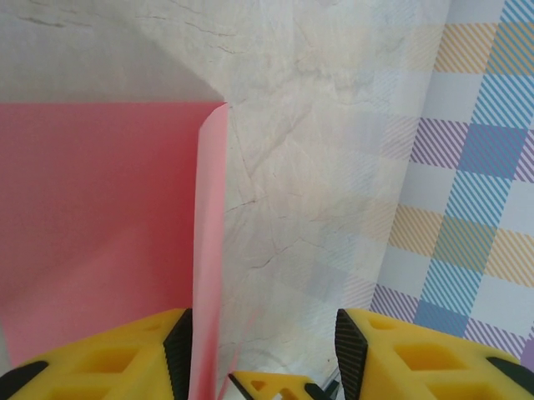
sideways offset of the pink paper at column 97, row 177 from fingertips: 2.1 inches to the left
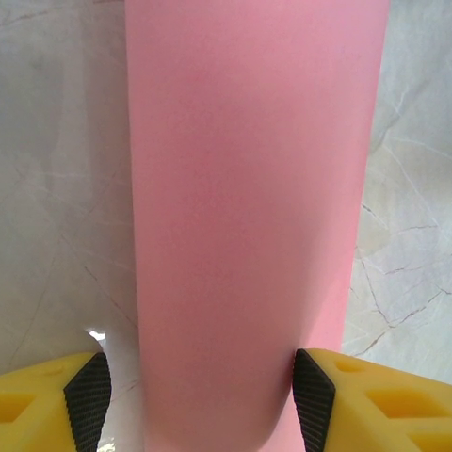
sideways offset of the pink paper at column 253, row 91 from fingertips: 0.4 inches to the right
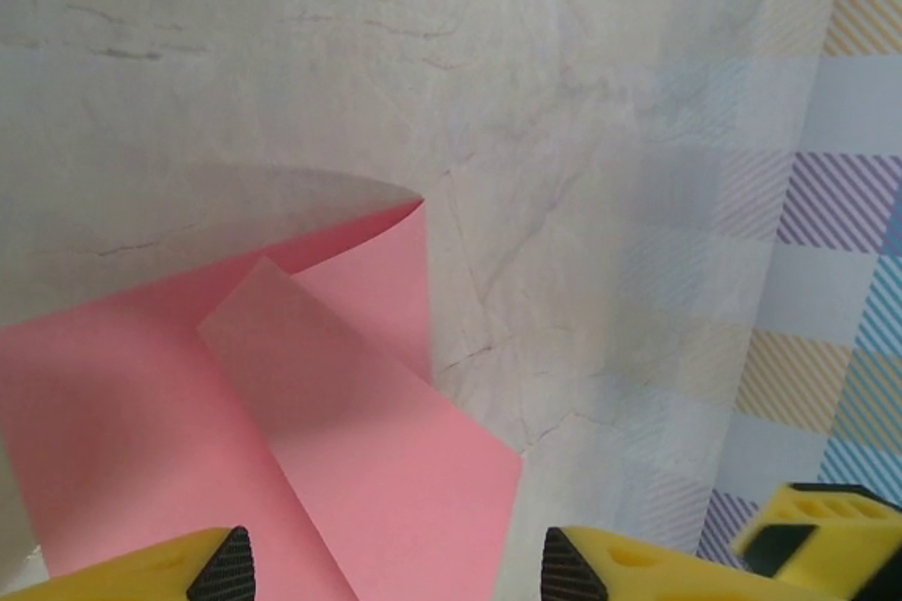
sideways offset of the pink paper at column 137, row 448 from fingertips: 1.7 inches to the left
